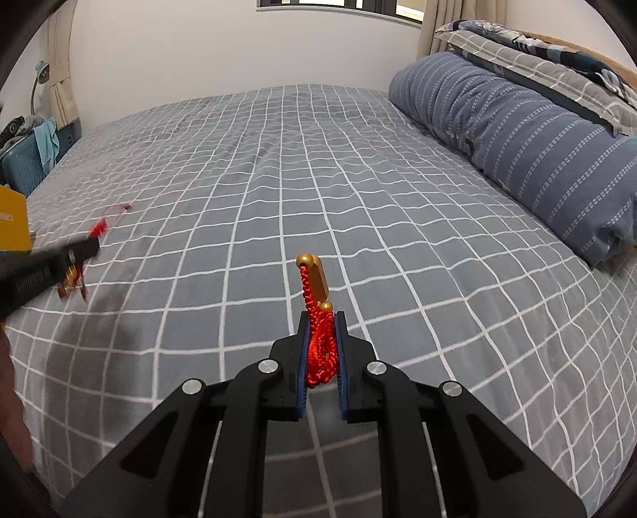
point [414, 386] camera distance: 6.2 centimetres.
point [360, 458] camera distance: 10.2 centimetres.
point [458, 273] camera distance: 20.7 centimetres.
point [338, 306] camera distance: 17.6 centimetres.
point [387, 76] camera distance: 82.4 centimetres.
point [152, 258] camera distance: 20.5 centimetres.
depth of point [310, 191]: 31.7 centimetres.
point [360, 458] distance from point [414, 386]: 8.3 centimetres.
